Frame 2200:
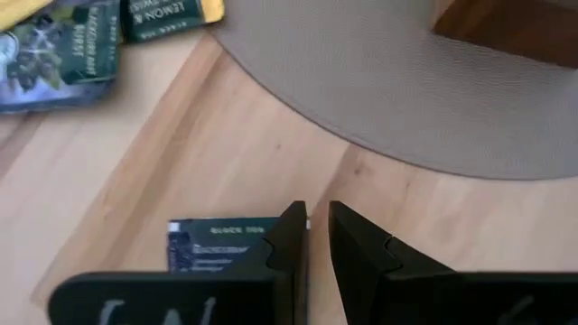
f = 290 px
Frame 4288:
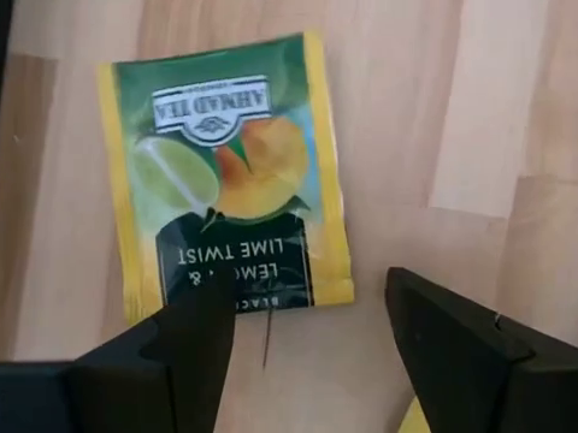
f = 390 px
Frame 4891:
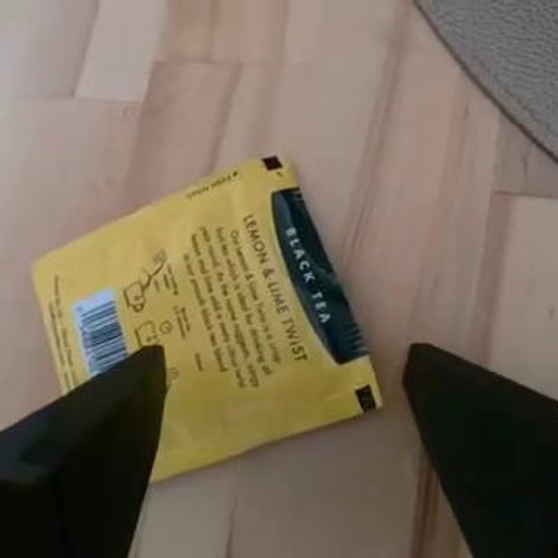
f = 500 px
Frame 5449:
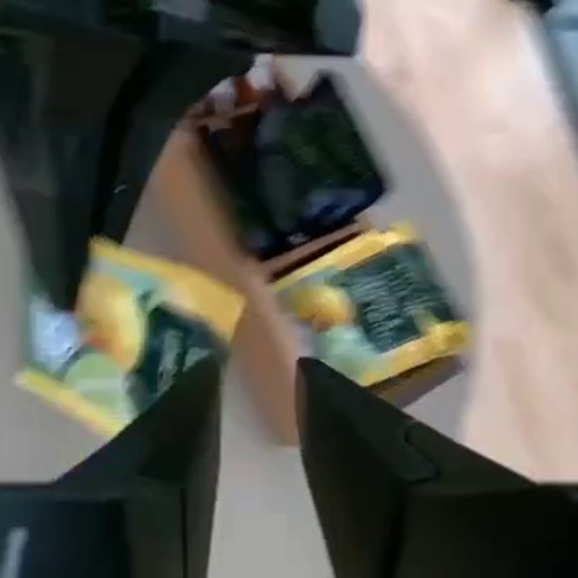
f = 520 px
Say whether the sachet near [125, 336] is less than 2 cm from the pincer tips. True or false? false
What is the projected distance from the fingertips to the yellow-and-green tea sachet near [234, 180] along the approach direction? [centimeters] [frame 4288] 0.8 cm
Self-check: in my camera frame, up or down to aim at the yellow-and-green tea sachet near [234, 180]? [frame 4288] up
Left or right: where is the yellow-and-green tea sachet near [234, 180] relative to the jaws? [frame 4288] left
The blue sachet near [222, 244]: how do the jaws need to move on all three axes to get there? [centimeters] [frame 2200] left 4.1 cm; down 2.3 cm; forward 1.4 cm
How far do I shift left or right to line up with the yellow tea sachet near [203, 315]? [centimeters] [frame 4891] left 2.0 cm
